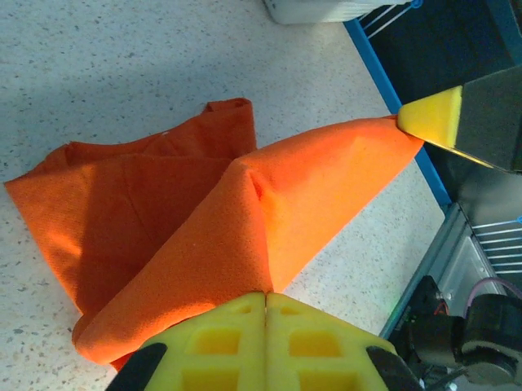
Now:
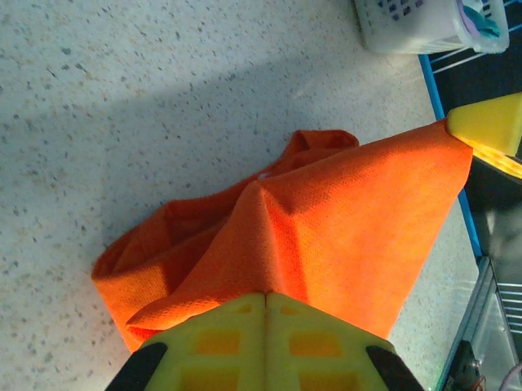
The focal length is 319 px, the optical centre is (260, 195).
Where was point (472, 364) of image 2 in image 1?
[435, 295]
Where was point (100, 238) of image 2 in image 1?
[20, 171]
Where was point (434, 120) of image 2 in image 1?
[369, 78]
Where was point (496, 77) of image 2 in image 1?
[420, 30]
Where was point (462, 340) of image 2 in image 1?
[425, 276]
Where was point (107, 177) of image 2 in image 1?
[23, 130]
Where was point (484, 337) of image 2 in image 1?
[455, 275]
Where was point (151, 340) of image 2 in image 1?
on the gripper
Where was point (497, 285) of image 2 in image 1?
[472, 229]
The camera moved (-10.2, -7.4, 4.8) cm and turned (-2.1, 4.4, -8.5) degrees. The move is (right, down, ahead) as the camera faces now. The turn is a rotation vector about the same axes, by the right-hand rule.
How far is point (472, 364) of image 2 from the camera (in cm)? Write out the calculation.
Match in image 1: (435, 295)
Lens distortion: small
With the camera's turn undone = (435, 295) rotated by (2.1, -4.4, 8.5) degrees = (388, 301)
Shift in x = 388 − 472 = -84 px
Pixels from centre = 388 − 260 = 128 px
Depth = (focal length × move right − pixels from centre × move ahead) / shift = (319 × (-10.2) − 128 × 4.8) / (-84) = (-3253.8 − 614.4) / (-84) = -3868.2 / (-84) = 46.0 cm
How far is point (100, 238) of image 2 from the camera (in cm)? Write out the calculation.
Match in image 1: (20, 171)
Lens distortion: small
With the camera's turn undone = (20, 171) rotated by (2.1, -4.4, 8.5) degrees = (-15, 118)
Shift in y = 118 − 238 = -120 px
Pixels from centre = 118 − 195 = -77 px
Depth = (focal length × move down − pixels from centre × move ahead) / shift = (319 × (-7.4) − (-77) × 4.8) / (-120) = (-2360.6 − (-369.6)) / (-120) = -1991 / (-120) = 16.6 cm
